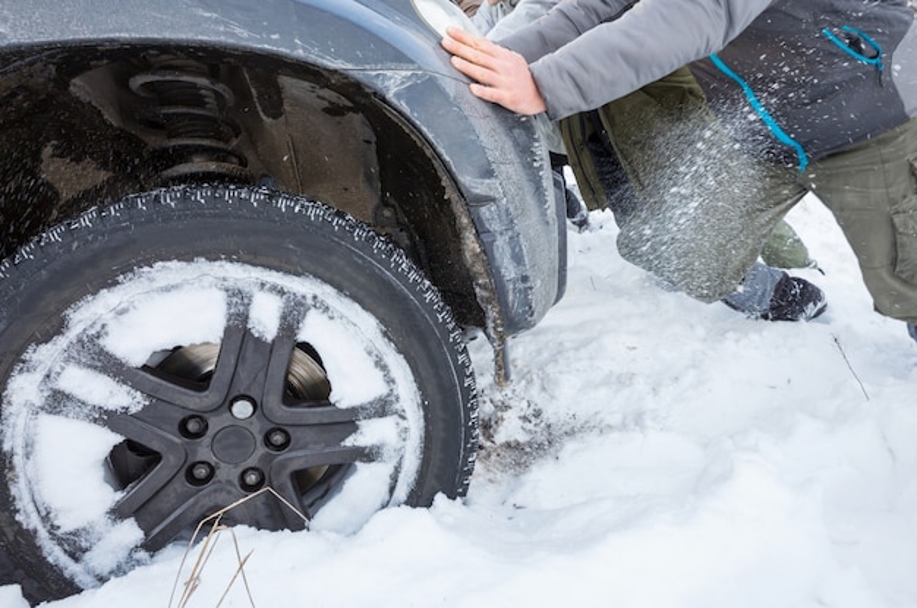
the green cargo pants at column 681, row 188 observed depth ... 1.67 metres.
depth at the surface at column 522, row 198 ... 1.13 metres.
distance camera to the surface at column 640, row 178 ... 1.67 metres.
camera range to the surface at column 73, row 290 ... 1.05 metres.
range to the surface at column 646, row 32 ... 1.21 metres.
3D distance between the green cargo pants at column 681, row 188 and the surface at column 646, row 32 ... 0.50 metres.
